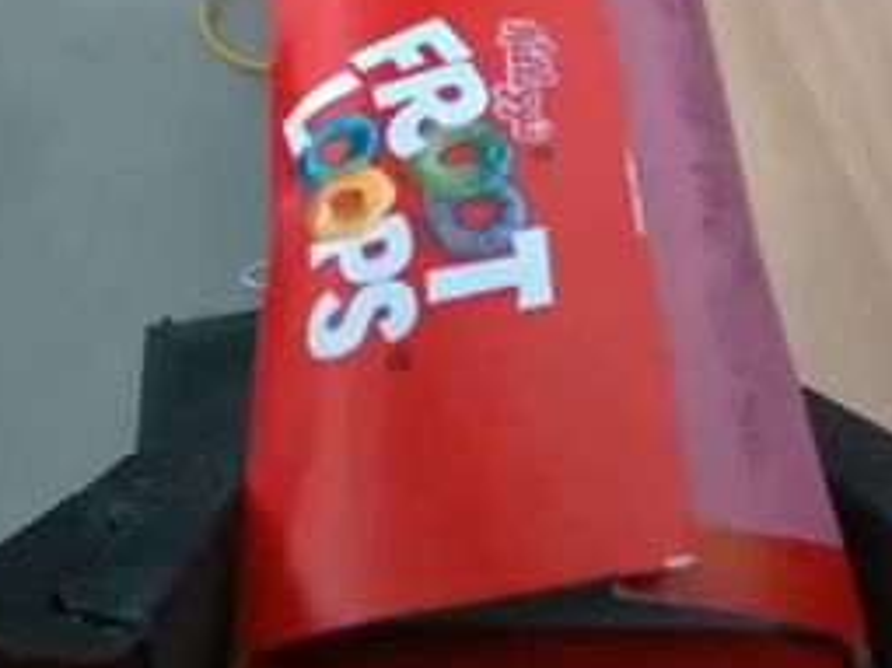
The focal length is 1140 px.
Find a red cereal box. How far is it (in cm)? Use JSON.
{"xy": [554, 620], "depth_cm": 7.0}
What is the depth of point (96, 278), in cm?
152.5
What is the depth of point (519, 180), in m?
0.081
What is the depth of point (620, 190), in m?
0.080
